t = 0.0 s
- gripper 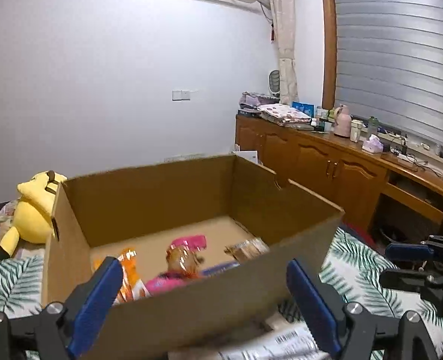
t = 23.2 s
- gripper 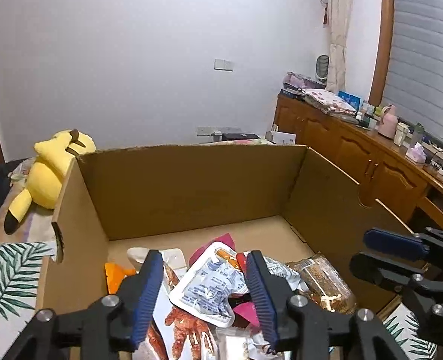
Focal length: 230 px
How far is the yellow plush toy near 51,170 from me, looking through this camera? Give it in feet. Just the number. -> 2.0
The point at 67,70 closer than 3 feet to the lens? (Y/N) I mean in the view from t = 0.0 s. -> N
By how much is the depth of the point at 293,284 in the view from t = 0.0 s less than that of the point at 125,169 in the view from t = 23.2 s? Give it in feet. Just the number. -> 0.4
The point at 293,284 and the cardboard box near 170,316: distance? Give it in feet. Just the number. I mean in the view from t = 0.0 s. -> 0.3
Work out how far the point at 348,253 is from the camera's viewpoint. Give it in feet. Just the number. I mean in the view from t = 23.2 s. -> 0.8
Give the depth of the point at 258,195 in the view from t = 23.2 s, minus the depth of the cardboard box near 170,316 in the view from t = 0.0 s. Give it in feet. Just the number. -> 0.6
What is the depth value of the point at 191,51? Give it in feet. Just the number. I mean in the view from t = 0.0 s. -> 6.1
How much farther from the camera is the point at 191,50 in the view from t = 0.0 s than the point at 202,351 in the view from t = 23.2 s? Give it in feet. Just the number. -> 5.6
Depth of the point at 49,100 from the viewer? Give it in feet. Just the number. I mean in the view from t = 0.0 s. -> 4.5
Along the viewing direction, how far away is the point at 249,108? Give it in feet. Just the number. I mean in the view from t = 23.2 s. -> 6.9
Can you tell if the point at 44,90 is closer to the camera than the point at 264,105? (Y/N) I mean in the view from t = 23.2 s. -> Y
